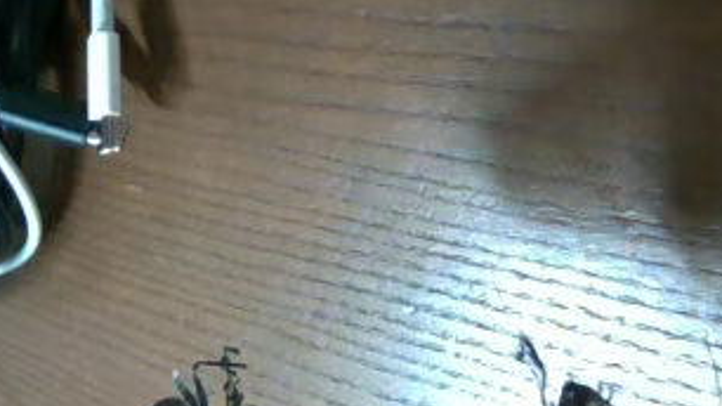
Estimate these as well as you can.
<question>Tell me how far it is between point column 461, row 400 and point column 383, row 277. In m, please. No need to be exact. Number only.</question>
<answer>0.03</answer>
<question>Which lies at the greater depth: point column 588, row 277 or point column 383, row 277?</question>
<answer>point column 383, row 277</answer>
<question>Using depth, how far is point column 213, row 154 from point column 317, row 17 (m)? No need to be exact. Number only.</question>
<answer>0.04</answer>
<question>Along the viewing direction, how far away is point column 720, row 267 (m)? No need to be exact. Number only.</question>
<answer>0.12</answer>
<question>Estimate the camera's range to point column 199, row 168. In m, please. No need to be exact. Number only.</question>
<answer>0.16</answer>
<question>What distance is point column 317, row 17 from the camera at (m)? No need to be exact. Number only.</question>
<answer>0.14</answer>
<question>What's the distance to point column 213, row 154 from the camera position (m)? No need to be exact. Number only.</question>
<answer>0.16</answer>
